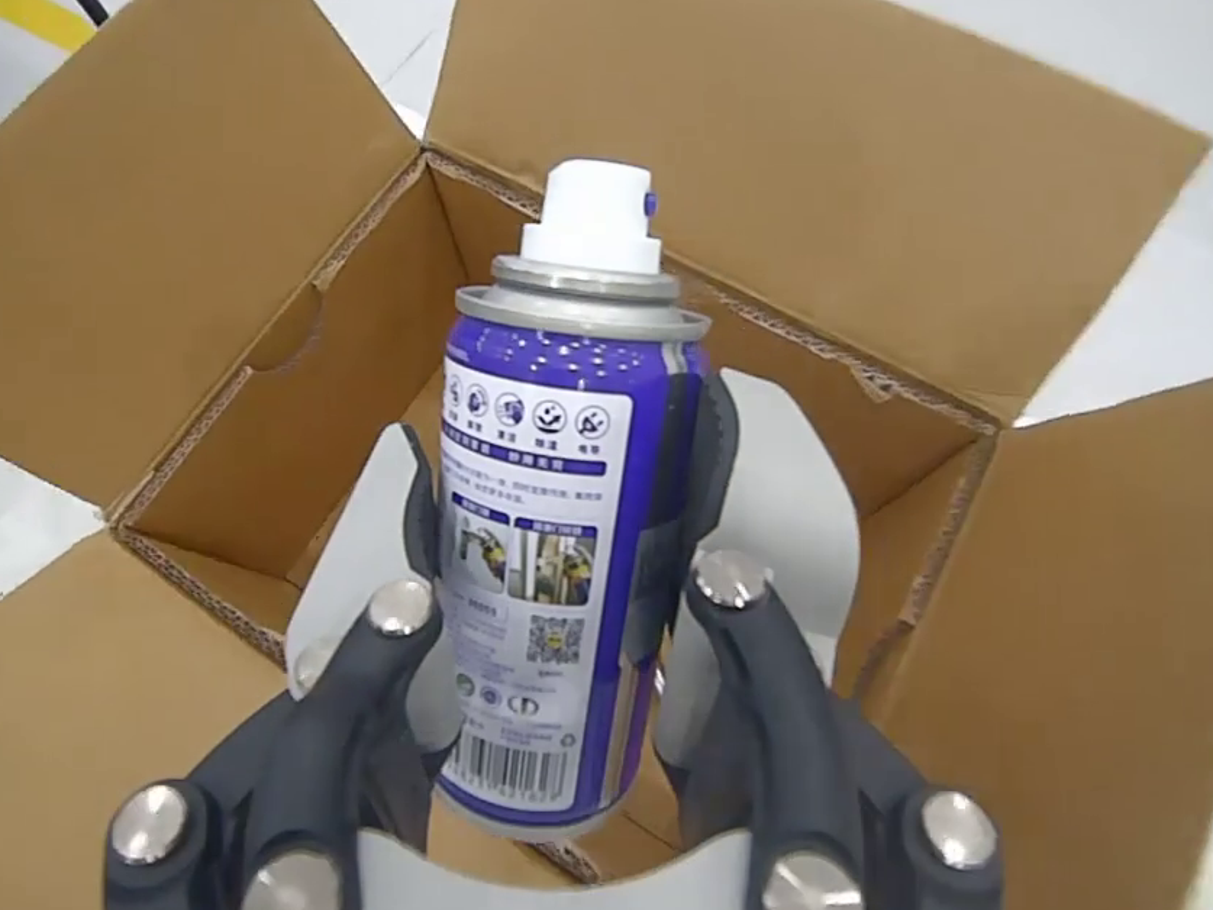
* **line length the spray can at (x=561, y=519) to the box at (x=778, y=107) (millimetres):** 236
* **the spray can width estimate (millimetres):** 36
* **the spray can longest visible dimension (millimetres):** 110
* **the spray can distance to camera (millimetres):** 99
